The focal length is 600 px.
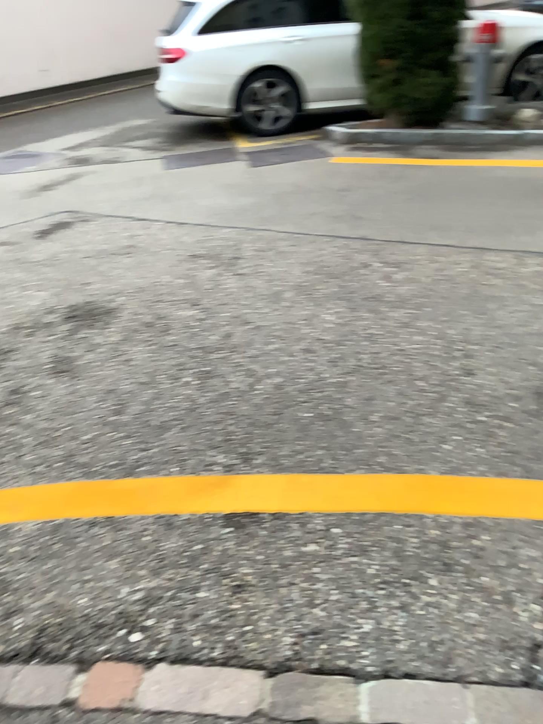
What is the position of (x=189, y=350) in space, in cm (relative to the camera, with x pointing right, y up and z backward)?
(-35, 2, -260)

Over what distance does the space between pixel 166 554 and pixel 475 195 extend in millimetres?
3285

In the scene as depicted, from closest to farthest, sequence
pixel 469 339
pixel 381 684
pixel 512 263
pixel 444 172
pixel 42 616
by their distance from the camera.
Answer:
pixel 381 684 < pixel 42 616 < pixel 469 339 < pixel 512 263 < pixel 444 172

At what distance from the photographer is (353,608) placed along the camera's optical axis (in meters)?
1.47

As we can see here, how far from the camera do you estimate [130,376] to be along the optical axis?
2.48 meters

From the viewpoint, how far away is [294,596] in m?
1.51

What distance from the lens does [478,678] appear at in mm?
1284

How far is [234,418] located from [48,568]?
2.59 ft

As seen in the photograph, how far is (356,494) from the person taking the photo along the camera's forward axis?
178 centimetres

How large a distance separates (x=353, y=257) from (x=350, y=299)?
20.3 inches

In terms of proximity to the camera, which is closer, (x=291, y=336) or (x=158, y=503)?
(x=158, y=503)

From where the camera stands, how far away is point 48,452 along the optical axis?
210cm

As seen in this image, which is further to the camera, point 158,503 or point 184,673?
point 158,503

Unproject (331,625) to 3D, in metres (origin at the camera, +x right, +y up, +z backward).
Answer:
(0.15, -0.65, -1.43)

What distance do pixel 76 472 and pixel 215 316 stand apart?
1.10 meters

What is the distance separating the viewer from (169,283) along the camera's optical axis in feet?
10.7

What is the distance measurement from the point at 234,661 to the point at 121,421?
1.07 meters

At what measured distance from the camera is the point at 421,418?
2.06m

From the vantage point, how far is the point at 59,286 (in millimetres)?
3416

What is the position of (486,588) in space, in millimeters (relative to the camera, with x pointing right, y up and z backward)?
(533, -578, -1475)

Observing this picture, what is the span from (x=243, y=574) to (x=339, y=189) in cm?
338

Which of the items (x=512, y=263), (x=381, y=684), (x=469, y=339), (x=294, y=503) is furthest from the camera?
(x=512, y=263)

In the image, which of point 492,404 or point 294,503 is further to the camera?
point 492,404
